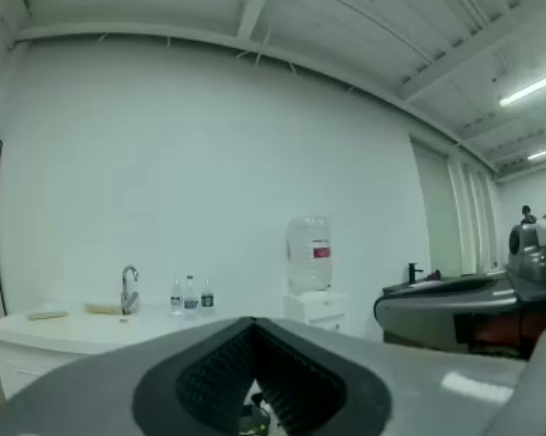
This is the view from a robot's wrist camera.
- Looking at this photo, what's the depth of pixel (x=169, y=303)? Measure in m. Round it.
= 1.06
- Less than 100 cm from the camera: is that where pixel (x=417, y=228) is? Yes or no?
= no
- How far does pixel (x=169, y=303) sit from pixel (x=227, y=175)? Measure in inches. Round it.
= 33
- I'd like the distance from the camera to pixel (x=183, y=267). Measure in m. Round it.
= 1.12
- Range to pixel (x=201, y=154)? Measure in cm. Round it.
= 126
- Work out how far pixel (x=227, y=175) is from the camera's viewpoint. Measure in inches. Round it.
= 52
